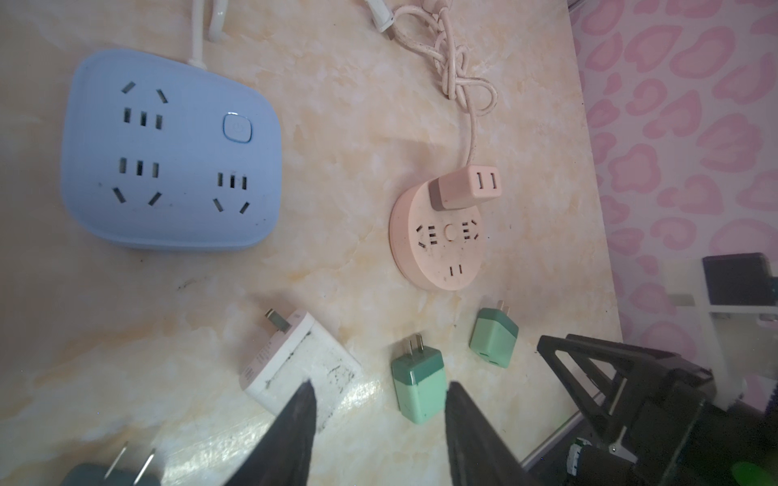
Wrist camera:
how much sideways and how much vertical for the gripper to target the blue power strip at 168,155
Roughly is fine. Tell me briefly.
About 11 centimetres left and 6 centimetres up.
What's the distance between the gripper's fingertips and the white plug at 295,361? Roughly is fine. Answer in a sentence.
The white plug at 295,361 is 9 centimetres away.
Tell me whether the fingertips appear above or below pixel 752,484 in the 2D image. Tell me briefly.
The fingertips appear above pixel 752,484 in the 2D image.
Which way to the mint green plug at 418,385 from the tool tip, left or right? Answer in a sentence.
For the mint green plug at 418,385, it's right.
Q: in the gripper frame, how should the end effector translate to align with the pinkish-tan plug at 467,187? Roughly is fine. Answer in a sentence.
7 centimetres right and 3 centimetres up should do it.
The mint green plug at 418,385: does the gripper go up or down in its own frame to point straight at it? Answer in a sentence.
To aim directly at the mint green plug at 418,385, the end effector must shift, in its own frame, down.
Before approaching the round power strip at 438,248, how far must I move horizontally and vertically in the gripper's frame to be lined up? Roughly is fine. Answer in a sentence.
In the end effector's frame, pointing the fingers straight at the round power strip at 438,248 calls for a shift of 5 centimetres right and 3 centimetres down.
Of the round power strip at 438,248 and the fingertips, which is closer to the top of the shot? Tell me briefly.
The round power strip at 438,248 is nearer the top of the shot than the fingertips.
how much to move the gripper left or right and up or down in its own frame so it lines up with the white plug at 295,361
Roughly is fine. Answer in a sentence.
To line the gripper up with the white plug at 295,361 in its own frame, it should move 5 centimetres left and 5 centimetres down.
